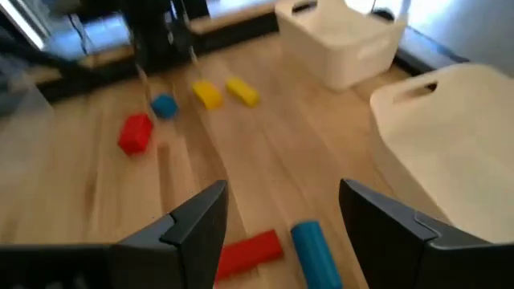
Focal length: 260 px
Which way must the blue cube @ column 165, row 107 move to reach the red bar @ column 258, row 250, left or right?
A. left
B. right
B
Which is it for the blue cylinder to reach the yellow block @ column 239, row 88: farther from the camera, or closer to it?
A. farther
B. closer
A
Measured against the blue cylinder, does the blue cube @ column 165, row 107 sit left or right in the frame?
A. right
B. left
B
